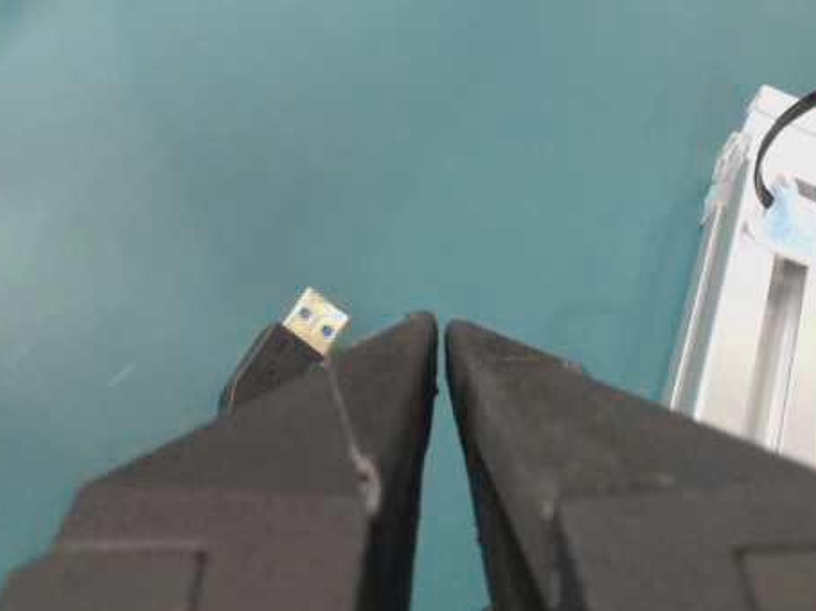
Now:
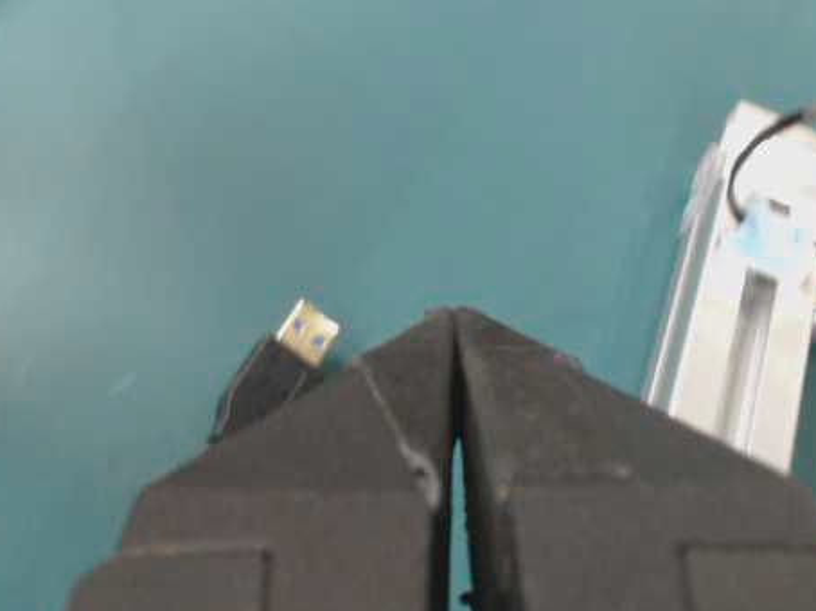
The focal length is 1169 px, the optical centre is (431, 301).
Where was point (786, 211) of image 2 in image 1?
[815, 193]
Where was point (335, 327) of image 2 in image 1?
[343, 318]
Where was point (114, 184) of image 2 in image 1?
[113, 169]
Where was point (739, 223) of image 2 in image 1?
[766, 207]
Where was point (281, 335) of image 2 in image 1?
[287, 323]
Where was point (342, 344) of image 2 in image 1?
[347, 335]
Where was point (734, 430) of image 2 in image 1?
[765, 427]
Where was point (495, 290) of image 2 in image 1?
[510, 279]
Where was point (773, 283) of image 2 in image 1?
[803, 268]
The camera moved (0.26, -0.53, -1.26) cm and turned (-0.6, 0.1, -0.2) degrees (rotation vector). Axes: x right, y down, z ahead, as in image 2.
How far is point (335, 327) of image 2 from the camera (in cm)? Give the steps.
Same point in image 1: (343, 318)
Lens distortion: small
Without the rotation = (343, 318) rotated by (0.6, -0.1, 0.2) degrees = (341, 305)
Disparity in y = 305 - 327 = -22 px
Pixels from centre = 305 - 301 = 4 px
Depth = (focal length * move down - pixels from centre * move ahead) / disparity = (1169 * (-0.53) - 4 * (-1.26)) / (-22) = (-619.57 - (-5.04)) / (-22) = -614.53 / (-22) = 27.9 cm
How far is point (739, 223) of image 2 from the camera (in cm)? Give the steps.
Same point in image 1: (766, 207)
Lens distortion: small
Without the rotation = (766, 207) rotated by (0.6, -0.1, 0.2) degrees = (764, 196)
Disparity in y = 196 - 223 = -27 px
Pixels from centre = 196 - 301 = -105 px
Depth = (focal length * move down - pixels from centre * move ahead) / disparity = (1169 * (-0.53) - (-105) * (-1.26)) / (-27) = (-619.57 - 132.3) / (-27) = -751.87 / (-27) = 27.8 cm
